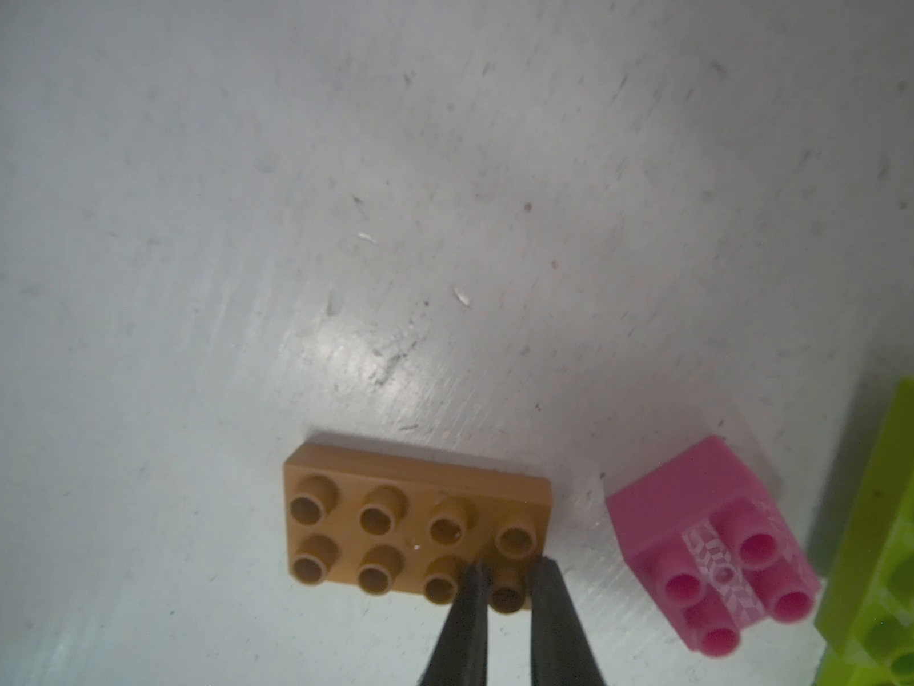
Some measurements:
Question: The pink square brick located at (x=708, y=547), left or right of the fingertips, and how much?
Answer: Around 4.4 centimeters right.

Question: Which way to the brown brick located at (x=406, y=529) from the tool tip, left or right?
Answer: Should be left.

